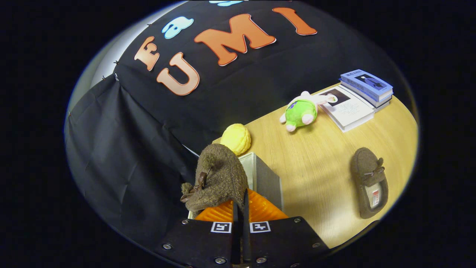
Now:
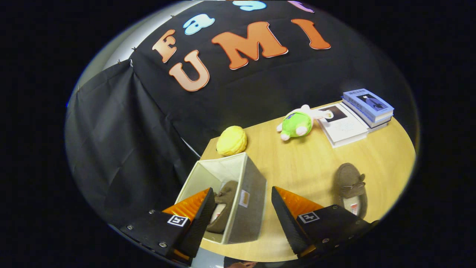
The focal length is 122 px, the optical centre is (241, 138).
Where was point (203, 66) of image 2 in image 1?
[191, 67]
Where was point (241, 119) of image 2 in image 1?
[240, 116]
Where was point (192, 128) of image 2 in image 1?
[192, 132]
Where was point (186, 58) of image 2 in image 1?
[171, 63]
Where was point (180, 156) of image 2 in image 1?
[185, 164]
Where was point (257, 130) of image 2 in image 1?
[259, 125]
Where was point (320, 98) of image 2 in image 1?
[317, 83]
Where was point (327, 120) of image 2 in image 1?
[331, 104]
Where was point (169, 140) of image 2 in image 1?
[170, 148]
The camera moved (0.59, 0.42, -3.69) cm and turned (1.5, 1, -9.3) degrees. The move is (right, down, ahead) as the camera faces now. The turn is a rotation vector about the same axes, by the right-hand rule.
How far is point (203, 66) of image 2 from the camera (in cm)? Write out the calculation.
Same point in image 1: (191, 67)
Lens distortion: too large to triangulate
Depth ≈ 61.2 cm
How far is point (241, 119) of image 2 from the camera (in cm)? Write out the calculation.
Same point in image 1: (240, 116)
Lens distortion: small
Without the rotation = (240, 116) rotated by (-1.5, -1, 9.3) degrees = (241, 119)
Disparity in x = 241 - 241 = 0 px, too small to triangulate
Depth ≈ 84.6 cm
